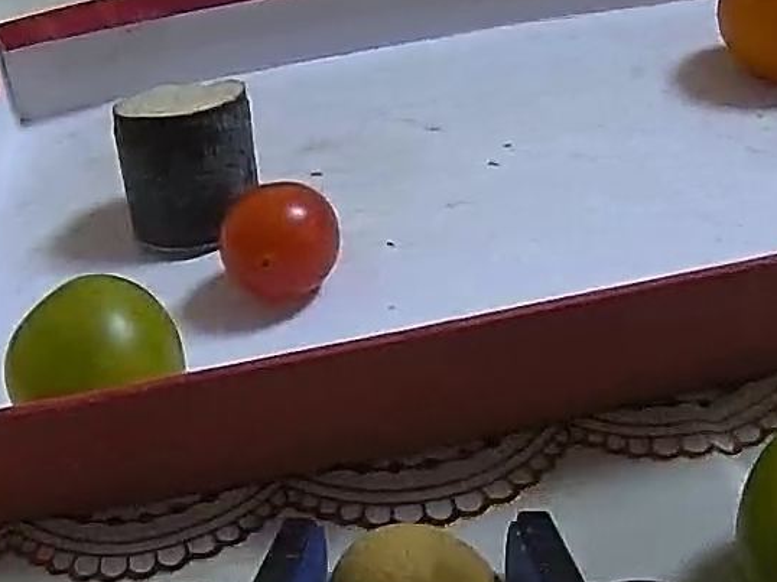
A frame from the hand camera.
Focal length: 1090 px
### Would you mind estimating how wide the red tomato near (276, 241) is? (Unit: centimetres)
2.6

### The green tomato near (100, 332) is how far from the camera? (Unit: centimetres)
18.8

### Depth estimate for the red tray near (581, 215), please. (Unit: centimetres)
25.1

